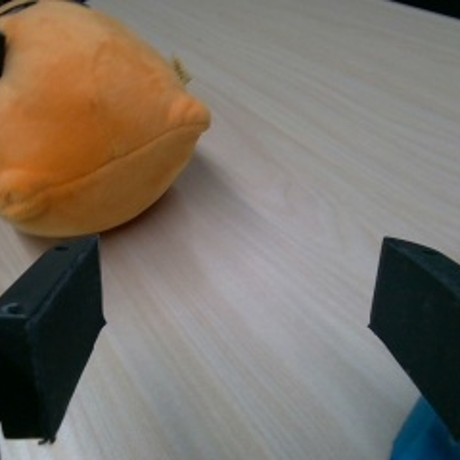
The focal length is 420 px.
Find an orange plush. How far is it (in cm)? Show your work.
Pixel: (73, 133)
Opposite edges: (4, 74), (159, 196)
Size in the image = √((159 - 4)² + (196 - 74)²) = 197 px
True size ≈ 9.2 cm
Distance from the camera = focal length · true size / size in the image = 420 · 9.2 / 197 = 19.6 cm
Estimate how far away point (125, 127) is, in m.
0.19
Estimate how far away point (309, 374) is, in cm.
17.5
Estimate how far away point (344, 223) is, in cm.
23.8
